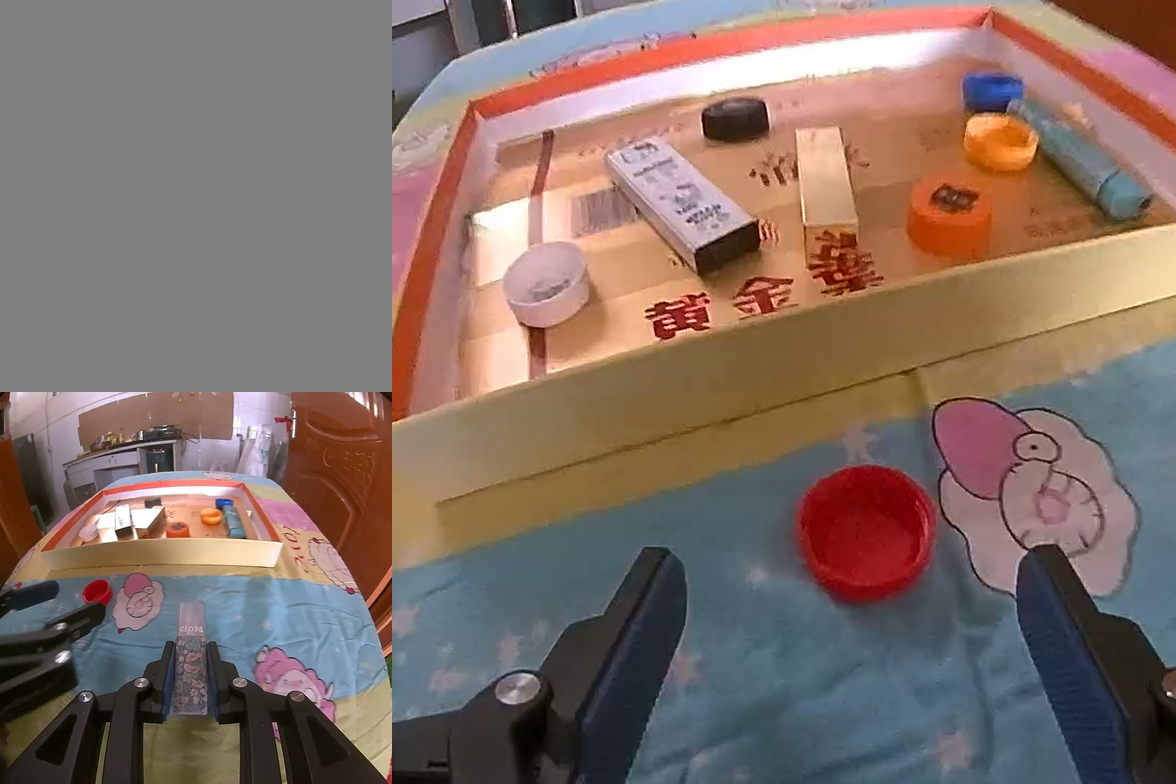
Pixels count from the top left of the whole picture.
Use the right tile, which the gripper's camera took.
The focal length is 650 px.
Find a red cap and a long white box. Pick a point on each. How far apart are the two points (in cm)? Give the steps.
Red cap: pixel (864, 531), depth ≈ 14.4 cm
Long white box: pixel (675, 207), depth ≈ 21.2 cm
Offset across the image ≈ 11.4 cm
Depth offset = 21.2 - 14.4 = 6.8 cm
Distance = sqrt(offset across the image^2 + depth offset^2) = sqrt(11.4^2 + 6.8^2) = 13.3 cm
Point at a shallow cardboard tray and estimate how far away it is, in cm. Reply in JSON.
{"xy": [840, 328], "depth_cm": 15.9}
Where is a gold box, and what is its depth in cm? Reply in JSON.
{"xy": [823, 180], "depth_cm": 21.2}
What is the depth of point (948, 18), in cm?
32.6
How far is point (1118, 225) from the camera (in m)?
0.231
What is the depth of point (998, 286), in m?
0.169
